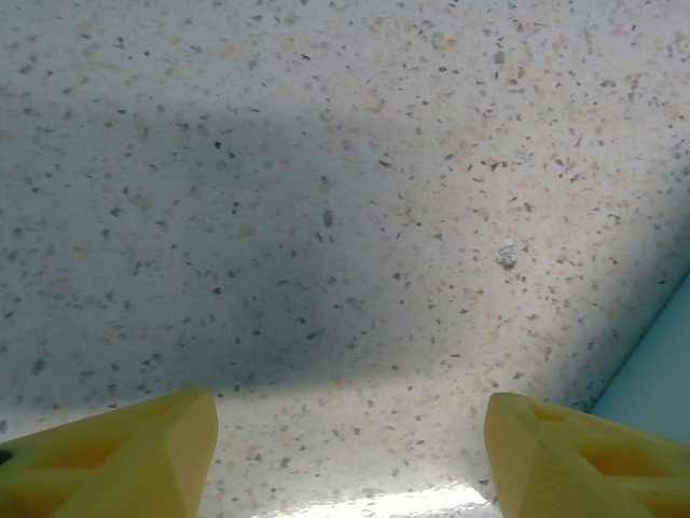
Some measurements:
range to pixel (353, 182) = 138 mm
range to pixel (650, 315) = 154 mm
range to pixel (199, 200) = 130 mm
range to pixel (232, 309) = 130 mm
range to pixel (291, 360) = 132 mm
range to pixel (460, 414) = 141 mm
